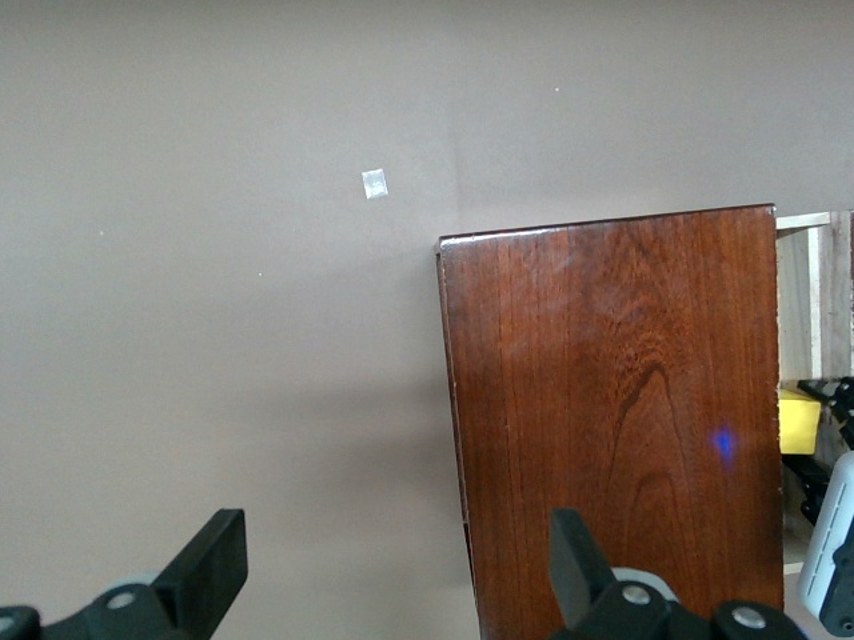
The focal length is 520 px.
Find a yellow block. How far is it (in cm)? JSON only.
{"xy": [798, 410], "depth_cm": 45.2}
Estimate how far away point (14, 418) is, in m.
0.608
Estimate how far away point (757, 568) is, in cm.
42.3
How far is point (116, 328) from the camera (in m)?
0.598
